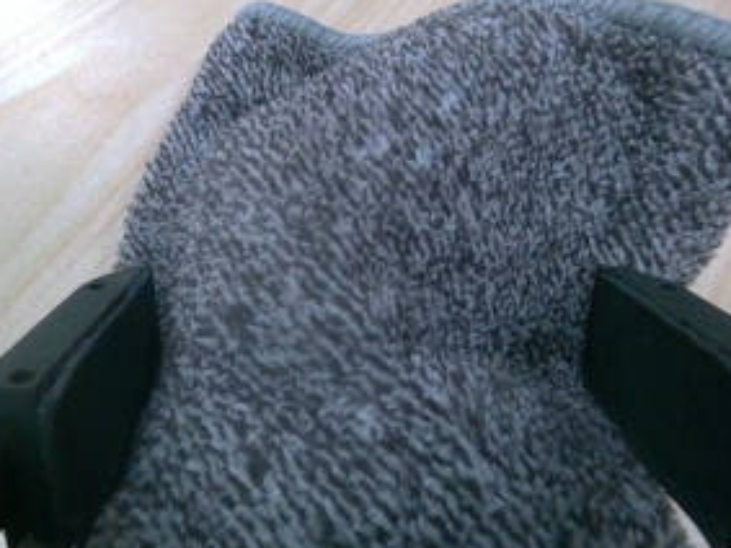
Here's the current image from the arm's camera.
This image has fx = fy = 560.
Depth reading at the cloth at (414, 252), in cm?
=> Close to 10.1 centimetres.
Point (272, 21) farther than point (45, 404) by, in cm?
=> Estimated 7.4 centimetres.
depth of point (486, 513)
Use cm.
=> Looks like 8.0 centimetres.
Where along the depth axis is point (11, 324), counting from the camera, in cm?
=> Depth: 10.5 centimetres.
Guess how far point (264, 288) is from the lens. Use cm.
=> Close to 9.6 centimetres.
